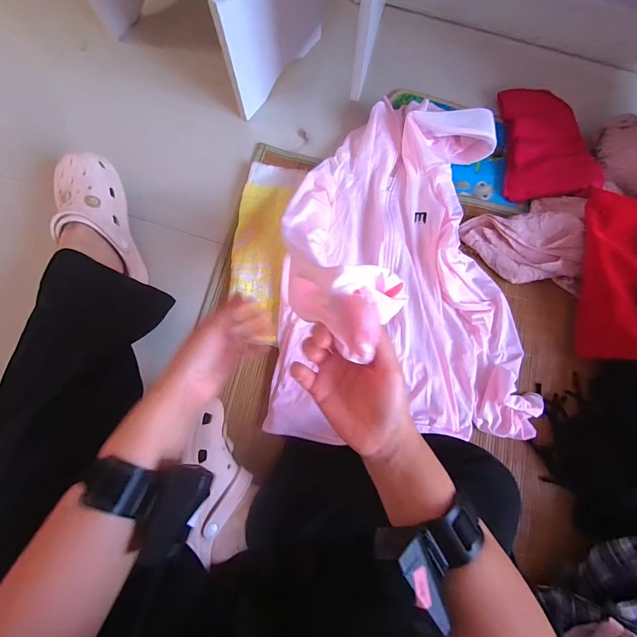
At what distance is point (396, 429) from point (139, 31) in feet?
3.205

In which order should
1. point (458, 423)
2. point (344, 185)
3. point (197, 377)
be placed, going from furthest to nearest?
point (344, 185) > point (458, 423) > point (197, 377)

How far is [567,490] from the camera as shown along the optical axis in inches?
20.77

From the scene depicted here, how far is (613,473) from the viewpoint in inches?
19.34

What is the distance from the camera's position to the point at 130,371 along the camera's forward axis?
0.508 meters

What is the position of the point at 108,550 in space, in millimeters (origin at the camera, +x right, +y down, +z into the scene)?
(-162, 178, 273)

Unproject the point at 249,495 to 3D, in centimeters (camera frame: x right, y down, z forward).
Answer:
(-9.7, 25.0, 49.5)

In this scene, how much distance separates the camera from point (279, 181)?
0.617 metres

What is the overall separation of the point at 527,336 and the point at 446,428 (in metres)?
0.224

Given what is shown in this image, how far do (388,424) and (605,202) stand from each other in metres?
0.572

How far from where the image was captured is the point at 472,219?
0.599 meters

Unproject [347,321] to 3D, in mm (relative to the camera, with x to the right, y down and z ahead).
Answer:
(24, 2, 271)

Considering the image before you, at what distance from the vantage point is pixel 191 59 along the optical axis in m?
0.856

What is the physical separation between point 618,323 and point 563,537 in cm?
34.2

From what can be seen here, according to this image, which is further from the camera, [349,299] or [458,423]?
[458,423]

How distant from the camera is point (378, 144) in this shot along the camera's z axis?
0.609m

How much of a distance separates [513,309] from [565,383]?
14.5 centimetres

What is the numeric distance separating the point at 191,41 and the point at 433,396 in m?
0.993

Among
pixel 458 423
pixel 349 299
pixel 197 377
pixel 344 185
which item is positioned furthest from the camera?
pixel 344 185

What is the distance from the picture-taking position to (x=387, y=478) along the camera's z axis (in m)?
0.289

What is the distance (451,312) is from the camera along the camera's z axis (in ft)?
1.896

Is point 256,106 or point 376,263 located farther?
point 256,106

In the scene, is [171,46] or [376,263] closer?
[376,263]
